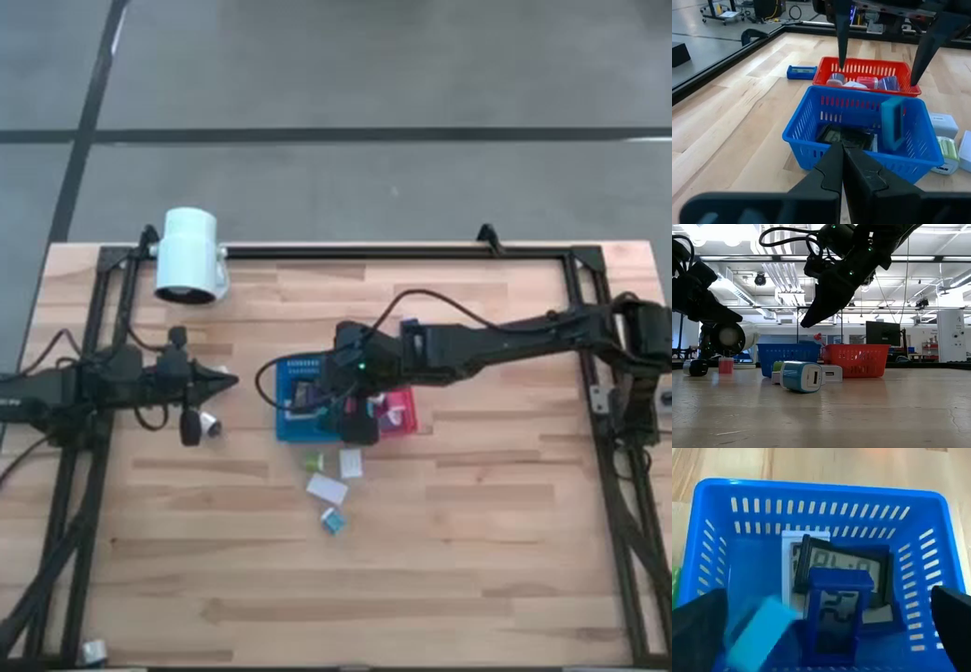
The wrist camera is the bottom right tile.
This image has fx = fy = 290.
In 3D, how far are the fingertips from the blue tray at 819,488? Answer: The Euclidean distance from the gripper fingertips to the blue tray at 819,488 is 3.5 in.
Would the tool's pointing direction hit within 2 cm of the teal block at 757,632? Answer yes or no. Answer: no
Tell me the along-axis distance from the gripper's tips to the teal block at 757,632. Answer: For the fingertips to be even with the teal block at 757,632, the arm must advance 1.2 in.
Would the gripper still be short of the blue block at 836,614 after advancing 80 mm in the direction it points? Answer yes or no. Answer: no
